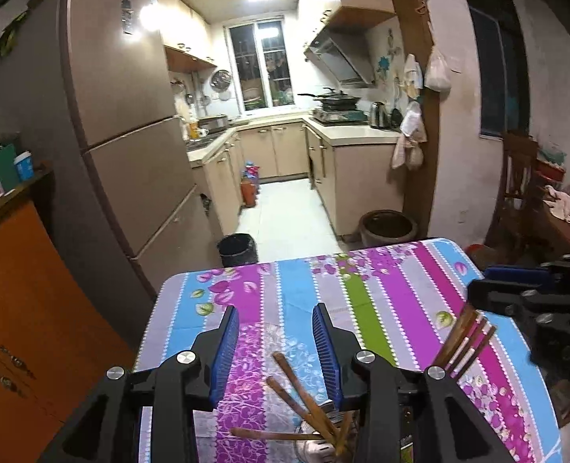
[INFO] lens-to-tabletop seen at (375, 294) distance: 0.46 meters
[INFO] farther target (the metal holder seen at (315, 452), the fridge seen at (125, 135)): the fridge
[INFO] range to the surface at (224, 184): 1.89 meters
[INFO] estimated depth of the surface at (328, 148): 1.56 meters
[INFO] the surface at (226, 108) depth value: 2.90 meters
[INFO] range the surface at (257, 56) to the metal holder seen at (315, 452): 3.65 meters
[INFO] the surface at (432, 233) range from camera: 1.42 meters
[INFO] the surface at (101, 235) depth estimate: 0.59 meters
